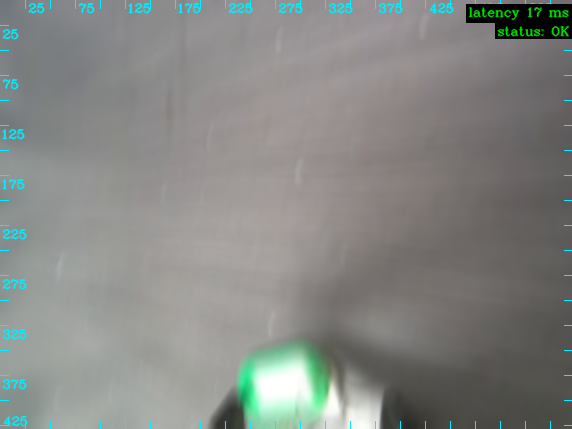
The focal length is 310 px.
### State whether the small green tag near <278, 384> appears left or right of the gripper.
Left

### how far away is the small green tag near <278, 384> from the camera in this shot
114 mm

